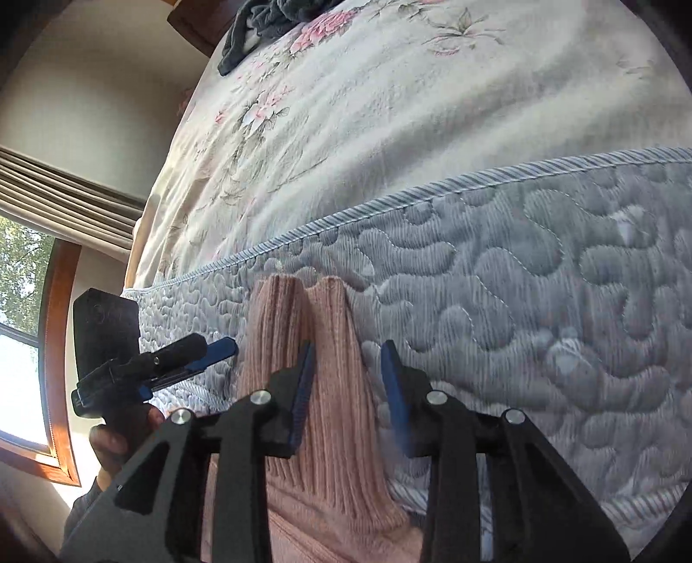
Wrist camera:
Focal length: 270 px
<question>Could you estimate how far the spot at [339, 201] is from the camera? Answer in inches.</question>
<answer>about 7.0 inches</answer>
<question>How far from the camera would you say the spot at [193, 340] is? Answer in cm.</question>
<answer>about 15.9 centimeters</answer>
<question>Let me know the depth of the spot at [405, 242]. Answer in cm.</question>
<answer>about 13.7 centimeters</answer>
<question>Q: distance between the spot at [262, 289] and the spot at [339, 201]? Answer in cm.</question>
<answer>about 8.0 centimeters</answer>
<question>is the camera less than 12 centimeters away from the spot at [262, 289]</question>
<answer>no</answer>
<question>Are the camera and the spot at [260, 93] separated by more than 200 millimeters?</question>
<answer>yes</answer>
